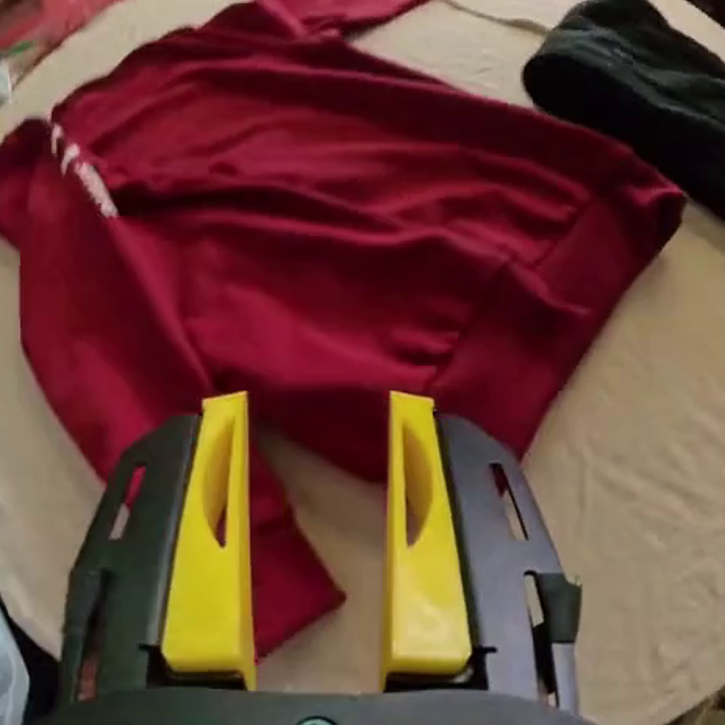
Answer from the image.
line length the surface at (x=246, y=128) to the surface at (x=175, y=603) - 0.379 m
the surface at (x=342, y=150)–the surface at (x=441, y=639) distance - 0.332 m
depth reading for the surface at (x=628, y=464) - 0.224 m
measured distance the surface at (x=628, y=464) to the surface at (x=360, y=667) - 0.186 m
depth order the surface at (x=246, y=128) vs the surface at (x=441, y=639) - farther - the surface at (x=246, y=128)
camera depth of the surface at (x=175, y=603) - 0.060 m
the surface at (x=566, y=238) depth estimate - 0.264 m
camera range to the surface at (x=342, y=150) - 0.318 m
